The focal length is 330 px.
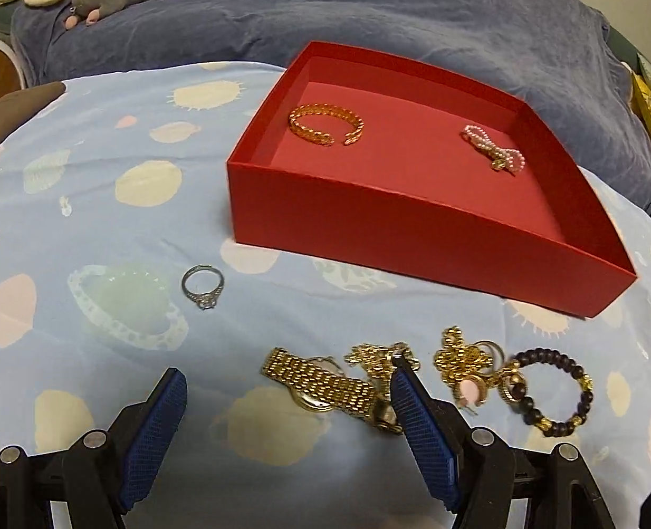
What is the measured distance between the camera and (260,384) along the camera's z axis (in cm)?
11.9

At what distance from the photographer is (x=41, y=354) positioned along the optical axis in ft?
0.340

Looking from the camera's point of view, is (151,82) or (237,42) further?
(237,42)

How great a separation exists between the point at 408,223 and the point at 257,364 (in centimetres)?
8.6

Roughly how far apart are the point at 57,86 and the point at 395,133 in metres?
0.413

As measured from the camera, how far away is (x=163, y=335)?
0.406 feet

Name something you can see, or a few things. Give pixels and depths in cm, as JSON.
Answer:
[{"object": "gold watch", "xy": [331, 388], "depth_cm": 12.1}, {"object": "pale blue spotted cloth", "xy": [25, 251], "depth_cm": 13.4}, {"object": "pink stone", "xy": [469, 391], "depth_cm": 13.1}]

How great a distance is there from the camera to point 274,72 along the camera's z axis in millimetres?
313

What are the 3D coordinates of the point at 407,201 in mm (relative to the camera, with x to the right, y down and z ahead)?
(33, -25, 128)

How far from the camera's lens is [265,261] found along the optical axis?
6.16 inches

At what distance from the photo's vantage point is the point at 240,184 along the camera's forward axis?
0.132 metres

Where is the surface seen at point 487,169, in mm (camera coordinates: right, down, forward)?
(141, -83, 251)

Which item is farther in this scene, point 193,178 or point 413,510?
point 193,178

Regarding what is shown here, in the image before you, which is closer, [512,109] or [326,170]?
[326,170]

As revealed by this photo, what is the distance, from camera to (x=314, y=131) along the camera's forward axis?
0.731ft

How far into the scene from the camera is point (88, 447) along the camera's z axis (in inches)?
2.17

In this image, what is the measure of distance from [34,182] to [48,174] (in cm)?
1.3

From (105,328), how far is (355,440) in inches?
4.62
